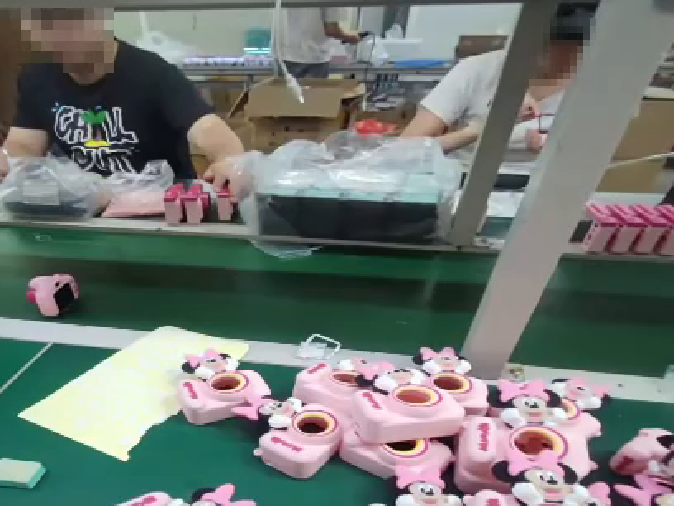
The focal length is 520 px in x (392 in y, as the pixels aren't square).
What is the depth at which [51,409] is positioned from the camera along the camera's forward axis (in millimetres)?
474

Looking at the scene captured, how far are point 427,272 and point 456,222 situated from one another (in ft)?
0.381

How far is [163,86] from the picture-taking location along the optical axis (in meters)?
1.478

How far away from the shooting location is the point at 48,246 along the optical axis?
1116 millimetres

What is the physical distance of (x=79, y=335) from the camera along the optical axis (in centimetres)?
63.6

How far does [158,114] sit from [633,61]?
4.361 feet

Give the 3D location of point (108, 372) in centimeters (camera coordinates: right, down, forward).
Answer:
(-26.1, 17.6, 54.3)

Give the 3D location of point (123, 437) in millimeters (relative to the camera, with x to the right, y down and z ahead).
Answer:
(-205, 230, 436)

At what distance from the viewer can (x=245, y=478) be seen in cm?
40.1

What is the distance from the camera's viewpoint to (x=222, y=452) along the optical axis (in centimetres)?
42.8

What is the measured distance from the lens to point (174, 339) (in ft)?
2.054

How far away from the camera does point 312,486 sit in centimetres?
40.3

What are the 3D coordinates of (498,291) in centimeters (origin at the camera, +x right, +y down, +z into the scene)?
(15.3, 5.5, 53.3)

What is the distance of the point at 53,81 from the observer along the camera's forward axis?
147.1 cm

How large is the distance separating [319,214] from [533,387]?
2.095 ft

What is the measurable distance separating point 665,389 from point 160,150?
141.5cm
